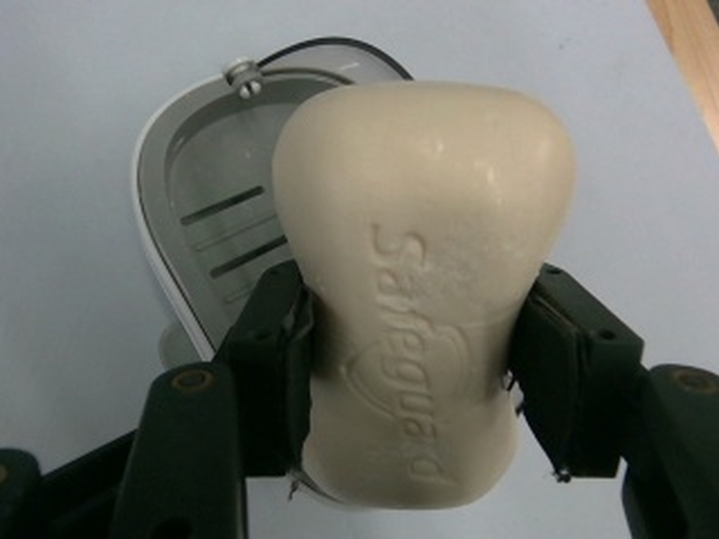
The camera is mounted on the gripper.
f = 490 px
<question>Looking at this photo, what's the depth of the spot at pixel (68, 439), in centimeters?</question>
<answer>16.2 centimeters.</answer>
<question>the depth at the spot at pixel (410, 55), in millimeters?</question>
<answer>199 millimeters.</answer>
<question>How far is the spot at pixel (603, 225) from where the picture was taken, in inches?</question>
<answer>8.4 inches.</answer>
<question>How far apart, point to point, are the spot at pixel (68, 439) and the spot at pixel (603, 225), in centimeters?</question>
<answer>22.3 centimeters.</answer>
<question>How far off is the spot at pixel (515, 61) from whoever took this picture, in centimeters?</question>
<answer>20.9 centimeters.</answer>
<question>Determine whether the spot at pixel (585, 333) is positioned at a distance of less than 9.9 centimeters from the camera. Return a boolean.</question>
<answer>True</answer>
